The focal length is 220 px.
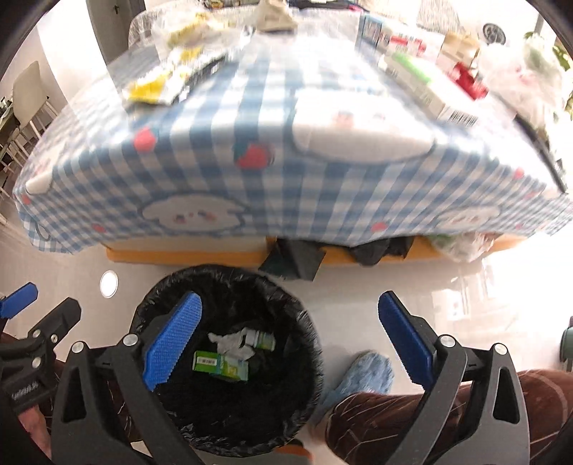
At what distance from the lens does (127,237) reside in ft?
0.798

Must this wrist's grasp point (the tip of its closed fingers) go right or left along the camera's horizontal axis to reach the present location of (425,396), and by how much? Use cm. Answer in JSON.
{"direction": "right", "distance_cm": 3.9}

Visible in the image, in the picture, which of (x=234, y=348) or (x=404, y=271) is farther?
(x=404, y=271)

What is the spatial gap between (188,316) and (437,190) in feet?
0.701

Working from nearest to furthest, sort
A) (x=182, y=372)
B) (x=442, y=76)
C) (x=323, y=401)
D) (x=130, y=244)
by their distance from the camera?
(x=442, y=76) < (x=182, y=372) < (x=130, y=244) < (x=323, y=401)

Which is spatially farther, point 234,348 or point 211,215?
point 234,348

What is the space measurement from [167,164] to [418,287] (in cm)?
63.2

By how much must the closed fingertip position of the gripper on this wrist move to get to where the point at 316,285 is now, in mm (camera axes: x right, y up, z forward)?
(58, -93, 405)

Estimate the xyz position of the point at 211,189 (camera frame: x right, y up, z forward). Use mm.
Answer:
(-65, 35, 168)

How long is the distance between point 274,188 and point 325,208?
0.167 ft

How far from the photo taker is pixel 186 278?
0.276m

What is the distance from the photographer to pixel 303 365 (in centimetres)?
26.1

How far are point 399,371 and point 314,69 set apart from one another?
62.5 centimetres

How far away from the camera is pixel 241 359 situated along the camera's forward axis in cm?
41.8

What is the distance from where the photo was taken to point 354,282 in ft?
1.770

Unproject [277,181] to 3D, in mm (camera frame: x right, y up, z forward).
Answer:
(-11, 38, 160)

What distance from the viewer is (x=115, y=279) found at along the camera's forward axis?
521 millimetres

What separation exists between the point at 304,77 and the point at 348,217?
13.4 cm

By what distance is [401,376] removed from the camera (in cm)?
42.7

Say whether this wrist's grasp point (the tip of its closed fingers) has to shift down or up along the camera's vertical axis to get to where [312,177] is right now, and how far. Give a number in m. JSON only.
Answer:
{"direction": "up", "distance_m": 0.077}

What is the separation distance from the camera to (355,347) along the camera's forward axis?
1.536 feet

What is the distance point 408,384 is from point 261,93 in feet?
2.157

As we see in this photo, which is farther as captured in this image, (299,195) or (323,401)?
(323,401)

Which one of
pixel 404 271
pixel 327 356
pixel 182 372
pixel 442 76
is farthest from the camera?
pixel 404 271

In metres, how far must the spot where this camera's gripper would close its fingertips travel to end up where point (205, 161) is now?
0.105

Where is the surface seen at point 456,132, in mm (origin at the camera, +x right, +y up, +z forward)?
(135, 82, 130)

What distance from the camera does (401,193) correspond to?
0.175 m
